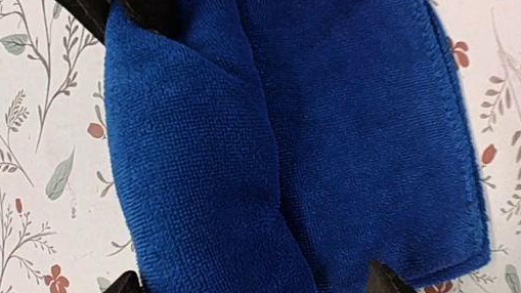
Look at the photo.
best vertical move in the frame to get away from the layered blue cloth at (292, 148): down
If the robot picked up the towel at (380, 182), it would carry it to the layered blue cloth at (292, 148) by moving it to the left in the frame.
